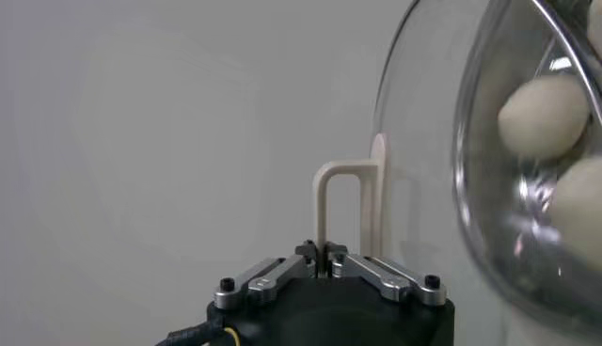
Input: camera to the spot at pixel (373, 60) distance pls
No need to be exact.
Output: Depth: 21 inches.
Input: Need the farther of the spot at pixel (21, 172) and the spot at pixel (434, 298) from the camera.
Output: The spot at pixel (21, 172).
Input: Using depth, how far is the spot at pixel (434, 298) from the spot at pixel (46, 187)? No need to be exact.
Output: I get 26 inches.
